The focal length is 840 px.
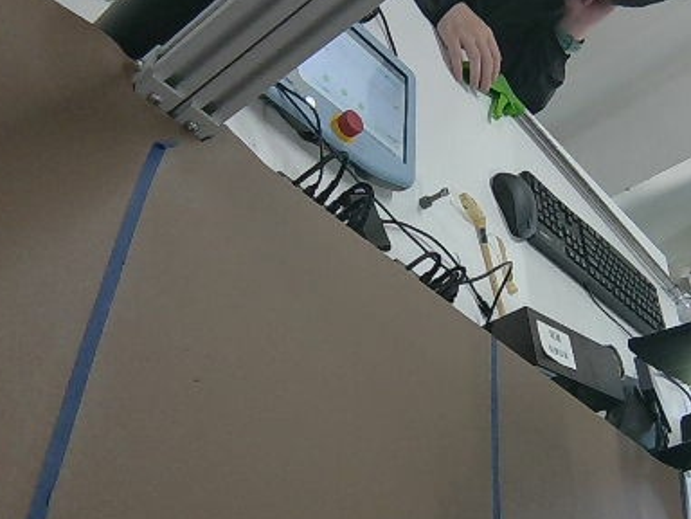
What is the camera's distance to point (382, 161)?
0.97 meters

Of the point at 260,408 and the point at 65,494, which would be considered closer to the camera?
the point at 65,494

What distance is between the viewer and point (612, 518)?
34.52 inches

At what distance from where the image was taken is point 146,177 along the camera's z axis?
1.927 feet

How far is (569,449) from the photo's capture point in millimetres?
868

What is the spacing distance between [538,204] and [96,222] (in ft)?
2.90

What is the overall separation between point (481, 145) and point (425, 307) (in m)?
0.56

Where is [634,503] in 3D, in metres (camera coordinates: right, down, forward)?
(0.331, 0.281, 0.926)

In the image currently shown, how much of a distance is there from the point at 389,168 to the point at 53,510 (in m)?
0.62

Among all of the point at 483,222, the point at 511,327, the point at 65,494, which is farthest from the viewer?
the point at 483,222

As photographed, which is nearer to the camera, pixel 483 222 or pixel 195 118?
pixel 195 118

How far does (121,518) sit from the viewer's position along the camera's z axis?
0.47m

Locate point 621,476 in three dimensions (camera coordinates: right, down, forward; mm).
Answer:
(317, 250, 931)

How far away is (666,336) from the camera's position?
997 millimetres

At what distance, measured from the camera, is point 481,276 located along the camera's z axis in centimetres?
104.1

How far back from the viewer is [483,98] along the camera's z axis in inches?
53.38

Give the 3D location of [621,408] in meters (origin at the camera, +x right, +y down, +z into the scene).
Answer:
(0.396, 0.214, 1.165)

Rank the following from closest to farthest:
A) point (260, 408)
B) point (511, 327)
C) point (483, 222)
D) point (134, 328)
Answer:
point (134, 328) < point (260, 408) < point (511, 327) < point (483, 222)

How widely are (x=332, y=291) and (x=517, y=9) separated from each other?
1009 millimetres

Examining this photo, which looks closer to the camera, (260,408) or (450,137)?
(260,408)

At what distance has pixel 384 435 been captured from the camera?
2.154 feet

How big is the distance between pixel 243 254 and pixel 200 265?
0.148 ft

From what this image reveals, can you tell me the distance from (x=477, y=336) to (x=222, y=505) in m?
0.38
